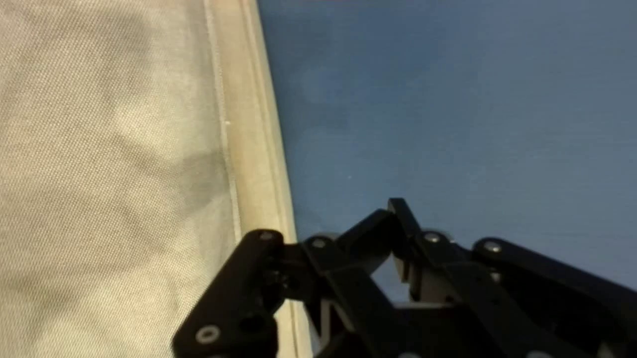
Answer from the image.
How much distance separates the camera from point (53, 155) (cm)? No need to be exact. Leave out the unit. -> 18
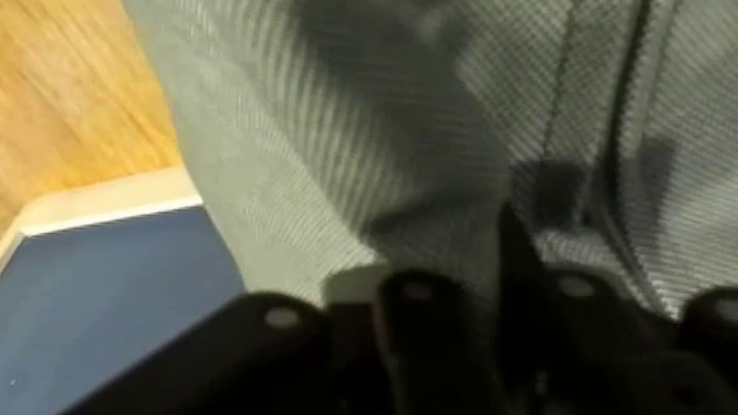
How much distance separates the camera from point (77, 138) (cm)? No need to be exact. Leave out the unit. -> 148
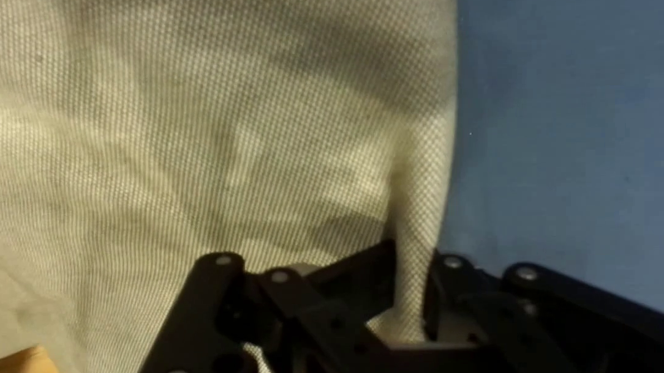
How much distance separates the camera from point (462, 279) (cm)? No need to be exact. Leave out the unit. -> 12
